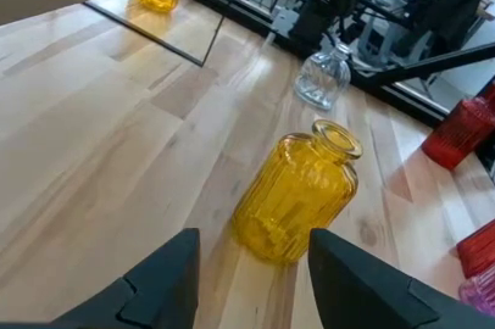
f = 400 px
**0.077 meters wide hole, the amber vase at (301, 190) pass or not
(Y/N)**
Y.

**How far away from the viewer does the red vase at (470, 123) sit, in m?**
~0.538 meters.

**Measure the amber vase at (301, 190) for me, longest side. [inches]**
~4.1 inches.

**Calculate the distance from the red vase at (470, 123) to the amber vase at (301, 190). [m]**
~0.417 meters.

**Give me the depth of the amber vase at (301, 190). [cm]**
~24.9 centimeters.

